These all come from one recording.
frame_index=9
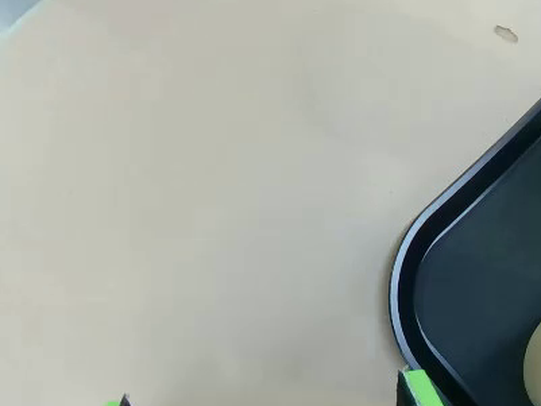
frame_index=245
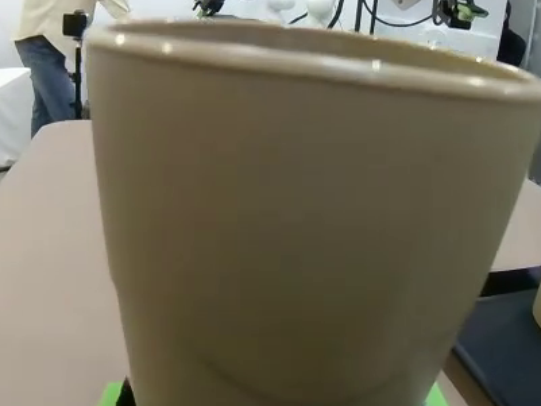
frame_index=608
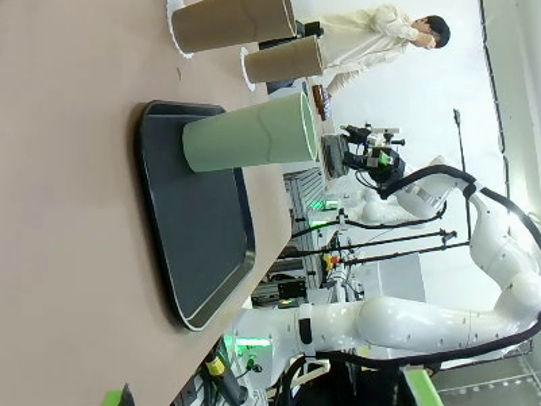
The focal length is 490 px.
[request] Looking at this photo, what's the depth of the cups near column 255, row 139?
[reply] 22.1 in
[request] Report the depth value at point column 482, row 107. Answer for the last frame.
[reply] 135.7 in
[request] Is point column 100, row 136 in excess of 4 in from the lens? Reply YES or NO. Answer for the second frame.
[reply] NO
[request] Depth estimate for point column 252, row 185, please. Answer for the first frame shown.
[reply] 9.8 in
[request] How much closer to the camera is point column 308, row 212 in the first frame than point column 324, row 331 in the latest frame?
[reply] 31.0 in
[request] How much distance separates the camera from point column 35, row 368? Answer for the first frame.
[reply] 9.3 in
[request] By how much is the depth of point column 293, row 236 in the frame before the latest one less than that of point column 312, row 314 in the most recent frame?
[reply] 39.2 in
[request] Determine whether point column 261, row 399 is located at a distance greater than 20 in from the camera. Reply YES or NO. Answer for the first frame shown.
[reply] NO
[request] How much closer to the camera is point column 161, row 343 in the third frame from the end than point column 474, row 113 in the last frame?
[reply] 127.1 in
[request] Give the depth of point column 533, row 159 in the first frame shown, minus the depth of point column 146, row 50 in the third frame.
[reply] -12.6 in
